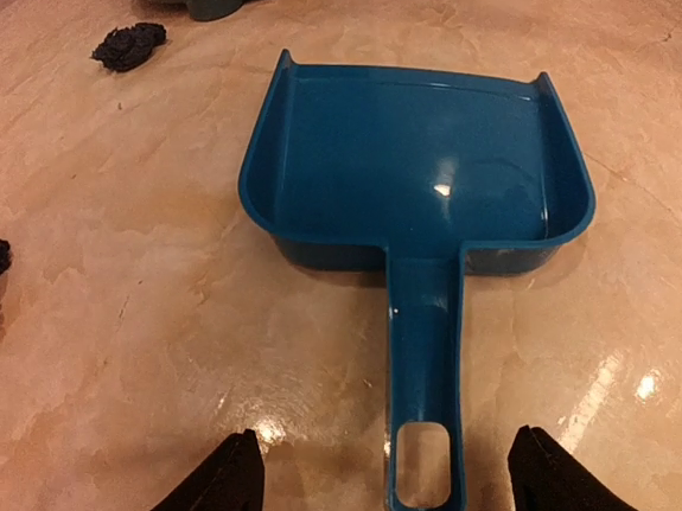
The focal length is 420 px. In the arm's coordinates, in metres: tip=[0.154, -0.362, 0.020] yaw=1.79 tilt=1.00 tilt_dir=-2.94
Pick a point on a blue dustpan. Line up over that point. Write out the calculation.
Blue dustpan: at (428, 177)
Spot straight below the gripper: (384, 456)
Gap right in the picture: about 0.018 m
Gap up in the picture: about 0.095 m
Picture right, in the arm's axes = (cos(yaw), sin(yaw)) = (cos(1.79), sin(1.79)) = (-0.217, 0.976)
Picture up, in the arm's axes = (-sin(yaw), cos(yaw)) = (-0.976, -0.217)
Move = gap right * picture right + gap up * picture up = 0.018 * (-0.217, 0.976) + 0.095 * (-0.976, -0.217) = (-0.097, -0.003) m
New position = tip + move = (0.154, -0.362) + (-0.097, -0.003) = (0.057, -0.365) m
Length of the move = sqrt((-0.097)^2 + (-0.003)^2) = 0.097 m
Lined up to begin with (within 0.02 m)? 0.097 >= 0.02, so no
